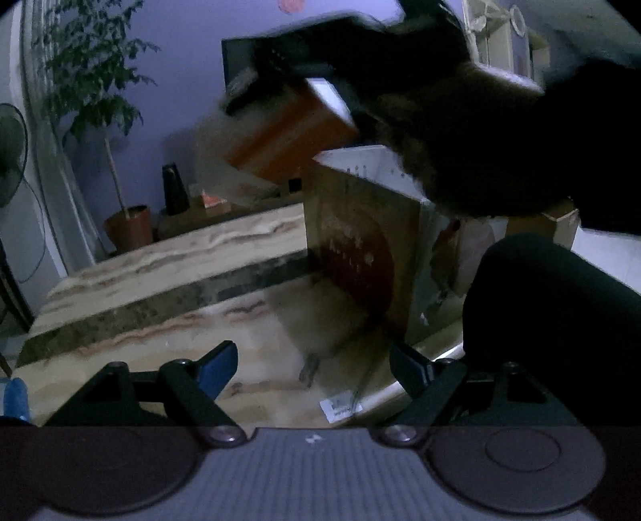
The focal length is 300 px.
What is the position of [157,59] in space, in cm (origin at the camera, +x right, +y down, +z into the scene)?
(-84.5, -117.0, 111.6)

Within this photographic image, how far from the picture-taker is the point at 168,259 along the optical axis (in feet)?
2.31

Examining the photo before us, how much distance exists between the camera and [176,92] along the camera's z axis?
4.161 feet

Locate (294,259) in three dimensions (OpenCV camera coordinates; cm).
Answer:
(-4.2, -3.8, 64.4)

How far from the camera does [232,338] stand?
17.69 inches

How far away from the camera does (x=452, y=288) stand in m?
0.38

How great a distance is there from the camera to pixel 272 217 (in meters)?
0.88

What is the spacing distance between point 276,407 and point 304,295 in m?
0.23

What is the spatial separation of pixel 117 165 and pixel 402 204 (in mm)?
1638

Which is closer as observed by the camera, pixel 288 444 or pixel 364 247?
pixel 288 444

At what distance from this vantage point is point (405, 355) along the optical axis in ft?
0.40

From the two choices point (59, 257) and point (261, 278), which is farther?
point (59, 257)

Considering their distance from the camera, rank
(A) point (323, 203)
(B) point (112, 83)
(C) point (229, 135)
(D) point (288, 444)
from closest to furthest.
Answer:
(D) point (288, 444), (C) point (229, 135), (A) point (323, 203), (B) point (112, 83)

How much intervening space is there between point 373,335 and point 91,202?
1.68 m

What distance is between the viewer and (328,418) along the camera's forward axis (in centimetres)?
32.5

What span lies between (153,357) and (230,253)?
1.119 feet

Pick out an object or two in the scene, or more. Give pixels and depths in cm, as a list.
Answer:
- standing box (359,240): 41.9 cm

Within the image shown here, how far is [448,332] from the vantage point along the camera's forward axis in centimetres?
41.9
